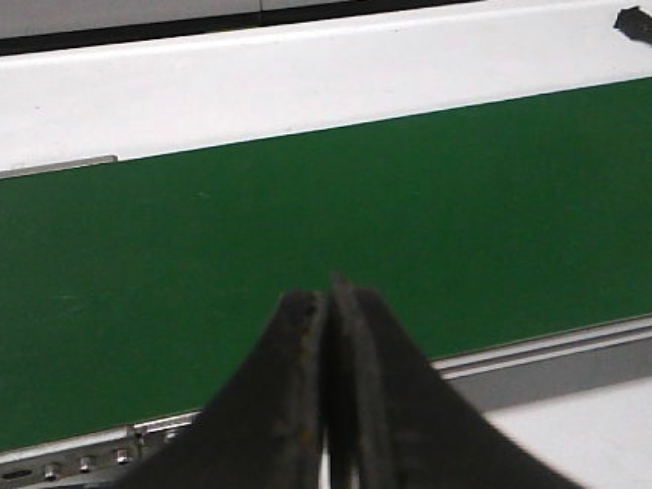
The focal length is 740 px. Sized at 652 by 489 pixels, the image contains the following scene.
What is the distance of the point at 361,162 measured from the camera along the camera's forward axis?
1.316 ft

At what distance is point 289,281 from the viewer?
1.174ft

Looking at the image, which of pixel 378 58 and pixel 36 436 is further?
pixel 378 58

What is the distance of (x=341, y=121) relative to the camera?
515 mm

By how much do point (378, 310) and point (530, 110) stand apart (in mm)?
346

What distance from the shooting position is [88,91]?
52.9 centimetres

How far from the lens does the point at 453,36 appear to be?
1.865 ft

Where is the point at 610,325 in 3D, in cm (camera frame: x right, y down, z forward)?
(13.0, 3.6, 34.6)

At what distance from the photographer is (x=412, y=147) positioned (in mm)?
408

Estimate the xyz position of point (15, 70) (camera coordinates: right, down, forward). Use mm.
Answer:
(-230, -129, 541)

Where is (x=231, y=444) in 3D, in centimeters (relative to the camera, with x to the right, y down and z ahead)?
(-0.9, 1.9, 7.5)

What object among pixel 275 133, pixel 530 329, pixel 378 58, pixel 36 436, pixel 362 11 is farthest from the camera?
pixel 362 11

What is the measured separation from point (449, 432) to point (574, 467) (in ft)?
1.10

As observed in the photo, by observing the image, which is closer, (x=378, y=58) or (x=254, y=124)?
(x=254, y=124)

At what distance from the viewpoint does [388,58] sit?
0.55 m

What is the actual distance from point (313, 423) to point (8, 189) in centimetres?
34.9

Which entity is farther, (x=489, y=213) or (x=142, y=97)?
(x=142, y=97)

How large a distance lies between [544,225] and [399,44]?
0.794 ft

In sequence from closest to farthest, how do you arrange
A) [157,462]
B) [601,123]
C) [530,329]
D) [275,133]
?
1. [157,462]
2. [530,329]
3. [601,123]
4. [275,133]

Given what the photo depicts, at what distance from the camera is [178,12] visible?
56.0 centimetres

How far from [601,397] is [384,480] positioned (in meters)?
0.36

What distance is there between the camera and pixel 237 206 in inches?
15.10

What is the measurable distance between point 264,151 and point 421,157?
0.09 m
